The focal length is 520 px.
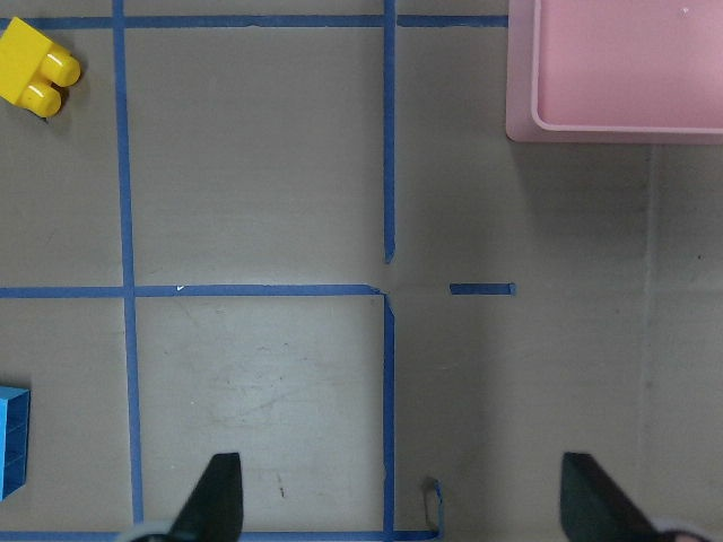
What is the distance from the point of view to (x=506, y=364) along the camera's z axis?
1.609ft

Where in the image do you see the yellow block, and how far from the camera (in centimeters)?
[36,68], 43.8 centimeters

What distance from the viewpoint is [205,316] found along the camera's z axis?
0.486 m

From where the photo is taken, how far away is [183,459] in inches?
19.62

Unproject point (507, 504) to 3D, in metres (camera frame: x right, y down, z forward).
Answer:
(0.137, 0.222, 0.502)

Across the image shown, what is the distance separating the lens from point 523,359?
0.490m

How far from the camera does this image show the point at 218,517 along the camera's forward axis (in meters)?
0.123

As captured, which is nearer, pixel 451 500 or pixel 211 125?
pixel 211 125

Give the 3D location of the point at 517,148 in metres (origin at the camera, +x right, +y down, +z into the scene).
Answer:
(0.138, -0.113, 0.473)

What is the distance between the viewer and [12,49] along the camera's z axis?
435 mm

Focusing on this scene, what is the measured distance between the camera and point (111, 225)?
479 mm

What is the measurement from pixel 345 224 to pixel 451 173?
0.107 metres

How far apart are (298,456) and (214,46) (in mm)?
384

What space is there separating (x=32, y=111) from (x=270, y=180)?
22.3 centimetres

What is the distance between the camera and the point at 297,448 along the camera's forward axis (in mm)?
497

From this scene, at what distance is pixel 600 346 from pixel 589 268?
0.074 m

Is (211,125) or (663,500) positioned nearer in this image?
(211,125)
